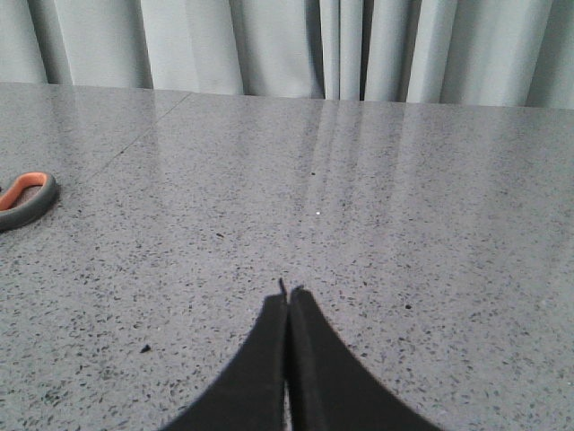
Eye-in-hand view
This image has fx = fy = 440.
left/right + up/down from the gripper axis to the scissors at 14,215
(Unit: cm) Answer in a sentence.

To center the scissors at 14,215 on the tool axis, the gripper moves 17.9 cm to the left and 3.7 cm down.

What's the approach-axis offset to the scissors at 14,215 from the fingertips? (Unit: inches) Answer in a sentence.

The gripper's remaining advance to be level with the scissors at 14,215 is 6.8 in.

